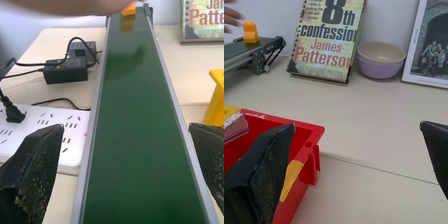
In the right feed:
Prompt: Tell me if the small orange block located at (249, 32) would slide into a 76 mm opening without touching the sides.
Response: yes

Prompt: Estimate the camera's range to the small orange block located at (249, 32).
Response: 52.3 cm

